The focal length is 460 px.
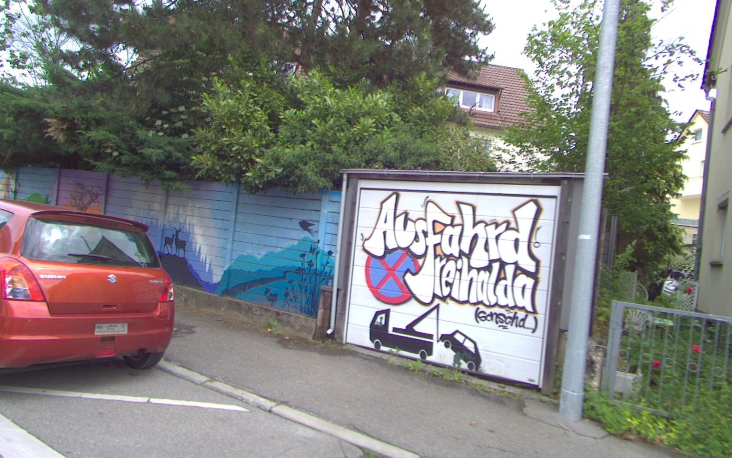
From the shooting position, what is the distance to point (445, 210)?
231 inches

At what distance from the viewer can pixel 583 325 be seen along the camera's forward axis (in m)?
4.58

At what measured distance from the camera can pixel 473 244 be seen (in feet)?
18.5

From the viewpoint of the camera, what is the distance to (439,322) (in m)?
5.81

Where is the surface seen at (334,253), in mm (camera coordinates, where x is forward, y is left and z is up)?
(6537, 446, -338)

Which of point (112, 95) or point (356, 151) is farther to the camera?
point (112, 95)

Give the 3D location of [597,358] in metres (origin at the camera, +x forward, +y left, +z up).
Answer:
(4.87, -2.50, -1.35)

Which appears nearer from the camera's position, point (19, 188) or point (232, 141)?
point (232, 141)

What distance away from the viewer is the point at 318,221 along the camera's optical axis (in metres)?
6.68

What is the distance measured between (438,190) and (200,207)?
172 inches

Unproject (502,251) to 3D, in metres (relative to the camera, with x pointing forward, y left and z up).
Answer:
(5.54, -1.66, -0.26)

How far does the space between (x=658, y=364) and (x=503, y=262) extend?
7.04 feet

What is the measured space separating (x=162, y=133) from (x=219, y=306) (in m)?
3.00

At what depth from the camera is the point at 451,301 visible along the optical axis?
573 cm

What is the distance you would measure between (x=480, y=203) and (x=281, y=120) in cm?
354

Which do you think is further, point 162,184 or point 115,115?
point 162,184

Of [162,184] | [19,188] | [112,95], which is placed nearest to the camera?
[162,184]

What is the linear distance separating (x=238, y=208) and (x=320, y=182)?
1867 mm

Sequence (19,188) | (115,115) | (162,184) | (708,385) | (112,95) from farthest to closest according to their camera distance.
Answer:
1. (19,188)
2. (112,95)
3. (162,184)
4. (115,115)
5. (708,385)

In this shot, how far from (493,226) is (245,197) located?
4.02m

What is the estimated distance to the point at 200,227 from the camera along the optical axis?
8.01 meters

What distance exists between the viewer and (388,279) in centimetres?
620

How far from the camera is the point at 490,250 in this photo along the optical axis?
18.3 ft
